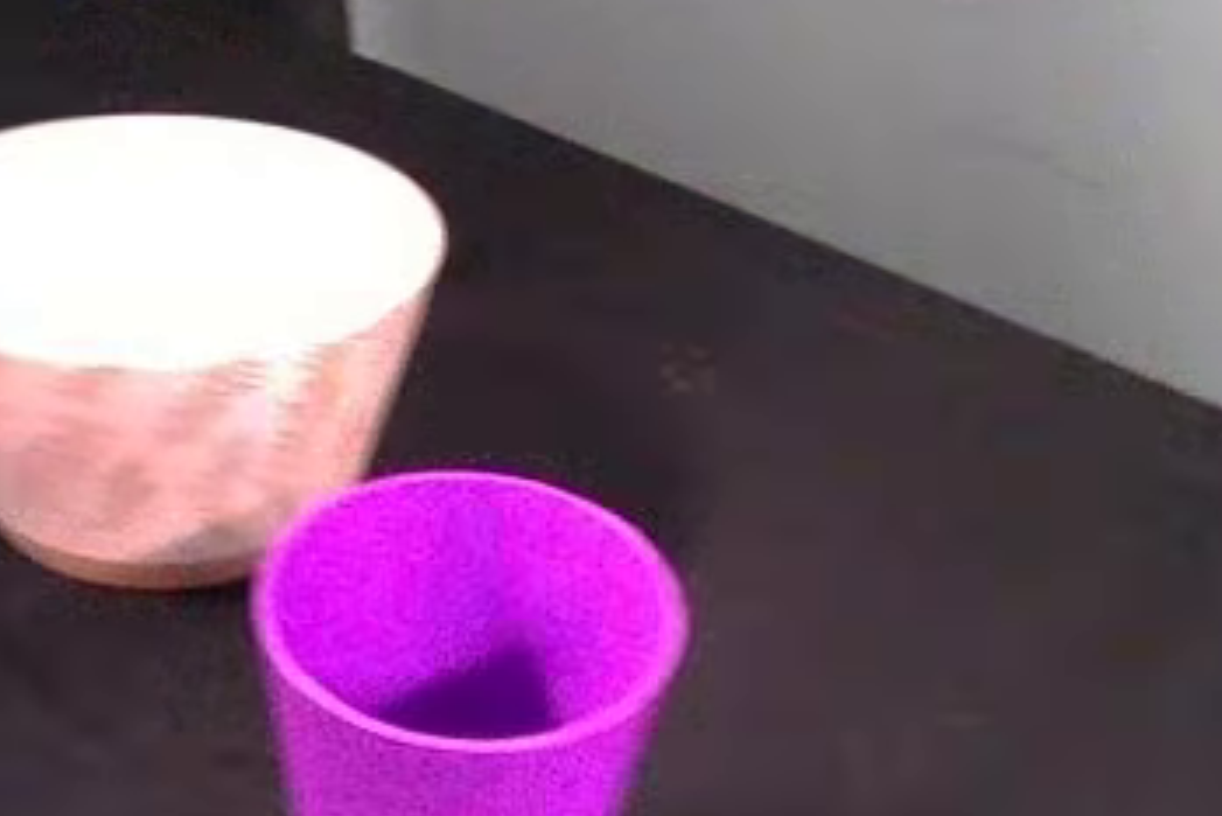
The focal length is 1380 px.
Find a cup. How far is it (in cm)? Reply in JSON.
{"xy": [470, 635], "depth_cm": 24.8}
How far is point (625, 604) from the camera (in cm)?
22.7
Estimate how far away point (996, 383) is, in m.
0.440
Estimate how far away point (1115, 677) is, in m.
0.333
